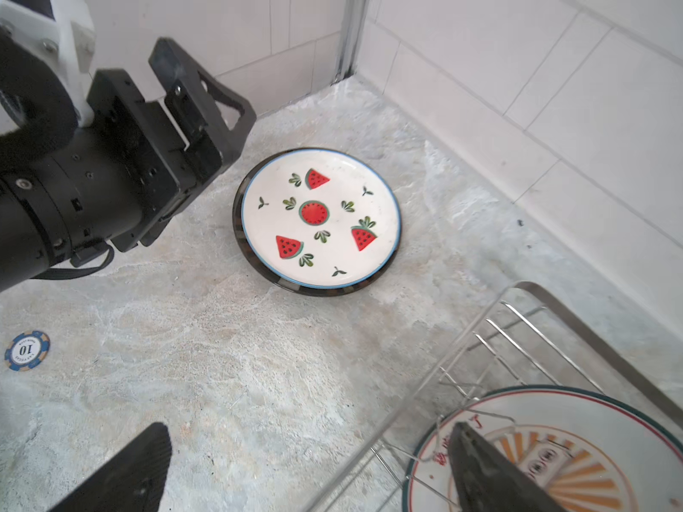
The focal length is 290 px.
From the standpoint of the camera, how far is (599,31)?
0.363 meters

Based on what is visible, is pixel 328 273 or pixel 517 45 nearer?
pixel 328 273

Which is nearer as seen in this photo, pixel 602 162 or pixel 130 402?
pixel 130 402

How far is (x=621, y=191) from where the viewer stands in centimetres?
41.3

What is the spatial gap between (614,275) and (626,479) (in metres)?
0.332

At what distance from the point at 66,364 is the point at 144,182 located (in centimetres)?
26.2

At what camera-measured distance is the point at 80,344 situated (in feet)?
0.899

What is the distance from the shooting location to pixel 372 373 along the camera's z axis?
32.7 cm

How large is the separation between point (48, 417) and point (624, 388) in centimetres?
63.6

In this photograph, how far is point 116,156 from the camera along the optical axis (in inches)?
5.58

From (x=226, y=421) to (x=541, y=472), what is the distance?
0.892 ft

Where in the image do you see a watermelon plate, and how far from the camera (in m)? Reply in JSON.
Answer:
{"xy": [321, 216], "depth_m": 0.385}

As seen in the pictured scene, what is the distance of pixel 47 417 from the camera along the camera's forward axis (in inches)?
9.40

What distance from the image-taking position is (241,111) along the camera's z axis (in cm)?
18.9

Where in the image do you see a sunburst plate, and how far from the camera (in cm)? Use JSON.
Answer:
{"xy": [598, 443], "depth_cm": 22.9}

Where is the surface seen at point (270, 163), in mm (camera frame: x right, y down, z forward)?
(-103, -119, 399)

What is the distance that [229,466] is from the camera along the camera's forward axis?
256 mm

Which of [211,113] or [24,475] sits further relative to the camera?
[24,475]

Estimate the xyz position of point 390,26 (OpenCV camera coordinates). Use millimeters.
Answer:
(75, -349, 505)

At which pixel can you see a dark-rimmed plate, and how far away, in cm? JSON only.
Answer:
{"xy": [305, 289], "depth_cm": 32.8}
